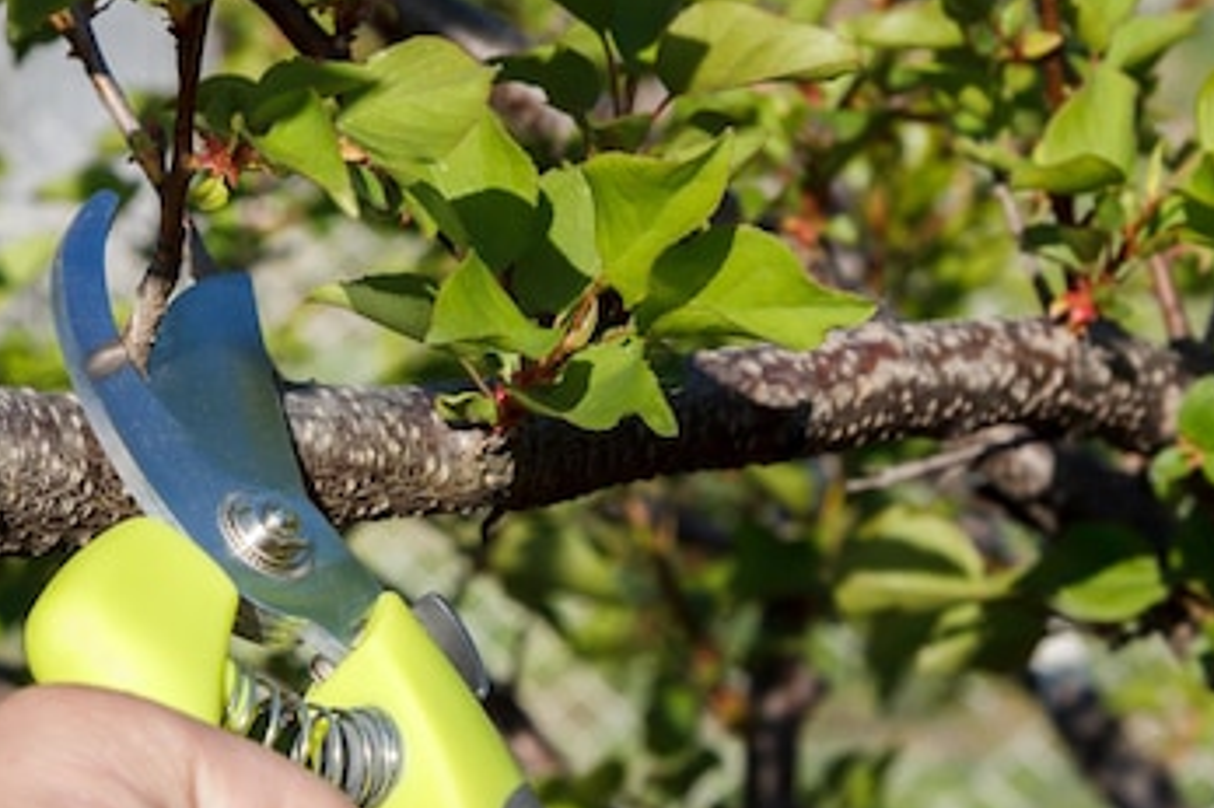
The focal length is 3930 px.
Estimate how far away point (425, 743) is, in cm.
62.5
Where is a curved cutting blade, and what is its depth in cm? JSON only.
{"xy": [208, 435], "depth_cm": 63.1}
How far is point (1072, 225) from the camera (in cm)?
76.1
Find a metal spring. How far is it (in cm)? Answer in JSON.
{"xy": [320, 736], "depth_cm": 61.8}
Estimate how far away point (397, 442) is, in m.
0.67
